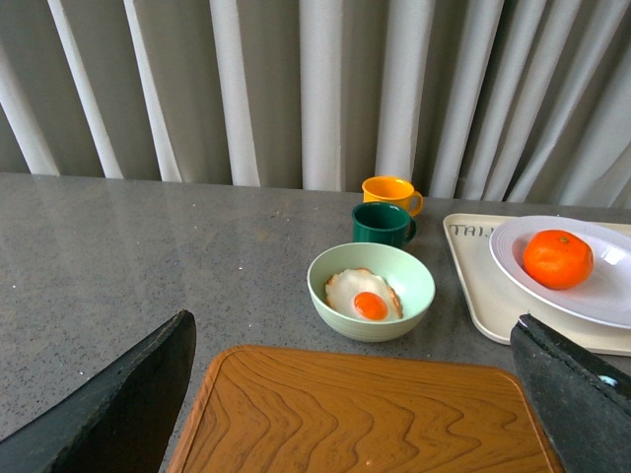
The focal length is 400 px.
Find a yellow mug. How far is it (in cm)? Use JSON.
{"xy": [390, 189], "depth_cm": 61.4}
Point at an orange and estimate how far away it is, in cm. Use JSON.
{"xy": [557, 258], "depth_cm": 45.4}
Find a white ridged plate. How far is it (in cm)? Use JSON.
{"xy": [601, 301], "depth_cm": 46.6}
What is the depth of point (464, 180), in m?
0.690
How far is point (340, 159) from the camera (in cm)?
67.1
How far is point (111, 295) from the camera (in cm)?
46.6
